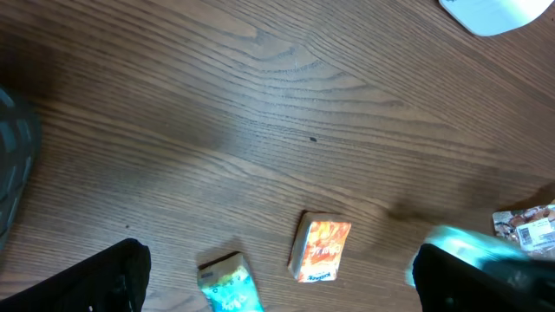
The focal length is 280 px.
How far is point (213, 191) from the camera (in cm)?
28.5
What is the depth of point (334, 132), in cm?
30.8
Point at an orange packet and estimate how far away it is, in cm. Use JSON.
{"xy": [323, 232], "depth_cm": 30.3}
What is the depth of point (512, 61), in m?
0.357
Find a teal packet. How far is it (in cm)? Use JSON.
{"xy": [226, 282], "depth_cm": 27.9}
